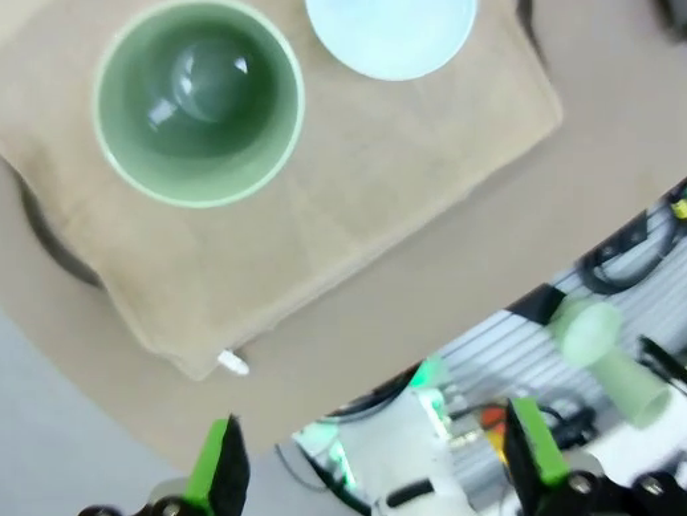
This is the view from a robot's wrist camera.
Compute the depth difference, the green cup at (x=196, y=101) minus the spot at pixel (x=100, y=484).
-1326 millimetres

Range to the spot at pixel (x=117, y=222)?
347 millimetres

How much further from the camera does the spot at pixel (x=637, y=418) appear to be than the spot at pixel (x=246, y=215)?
285 millimetres

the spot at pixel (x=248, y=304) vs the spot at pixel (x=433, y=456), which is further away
the spot at pixel (x=433, y=456)

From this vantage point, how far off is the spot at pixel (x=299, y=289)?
396 millimetres

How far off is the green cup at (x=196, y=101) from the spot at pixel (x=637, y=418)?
767 millimetres

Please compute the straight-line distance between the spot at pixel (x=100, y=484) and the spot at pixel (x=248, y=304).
1790 millimetres

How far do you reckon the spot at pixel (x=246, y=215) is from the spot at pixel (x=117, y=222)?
103 millimetres

